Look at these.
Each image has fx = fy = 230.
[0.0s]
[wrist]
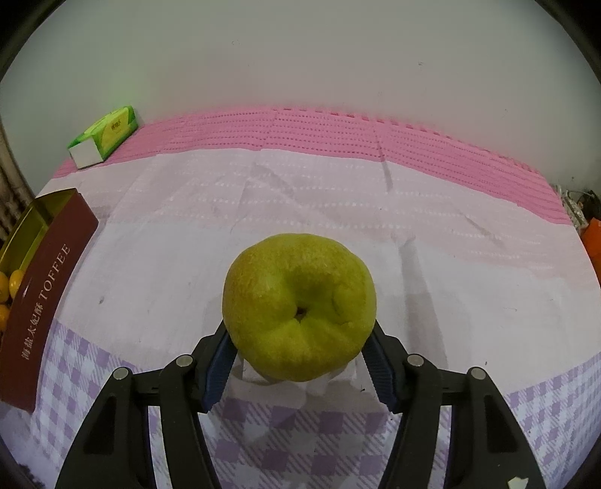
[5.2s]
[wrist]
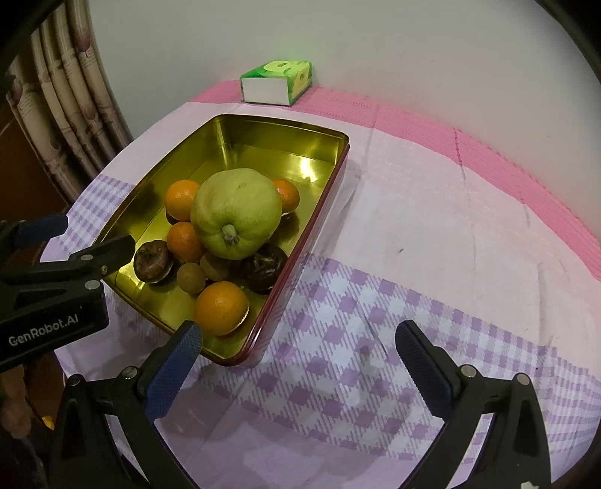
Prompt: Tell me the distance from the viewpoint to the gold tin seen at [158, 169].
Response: about 195 millimeters

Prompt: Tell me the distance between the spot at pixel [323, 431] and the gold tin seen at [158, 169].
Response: about 273 millimeters

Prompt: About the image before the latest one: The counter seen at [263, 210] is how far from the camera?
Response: about 184 millimeters

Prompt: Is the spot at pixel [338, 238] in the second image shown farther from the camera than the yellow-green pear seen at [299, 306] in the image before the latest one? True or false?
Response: true

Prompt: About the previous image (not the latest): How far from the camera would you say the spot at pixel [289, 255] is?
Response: about 83 millimeters

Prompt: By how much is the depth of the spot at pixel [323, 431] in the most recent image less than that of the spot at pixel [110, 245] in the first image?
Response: 35 millimeters

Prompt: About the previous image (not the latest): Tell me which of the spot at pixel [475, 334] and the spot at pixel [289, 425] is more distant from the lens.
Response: the spot at pixel [475, 334]

